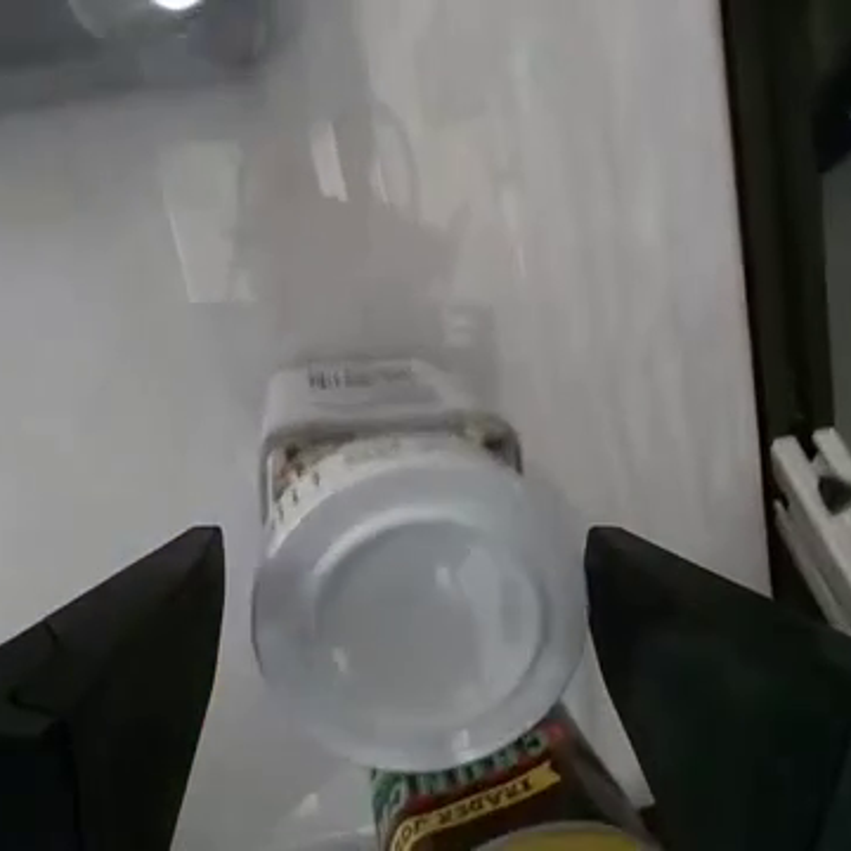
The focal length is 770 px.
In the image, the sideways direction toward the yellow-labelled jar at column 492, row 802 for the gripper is right.
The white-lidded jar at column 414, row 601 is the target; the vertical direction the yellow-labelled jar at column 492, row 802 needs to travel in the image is up.
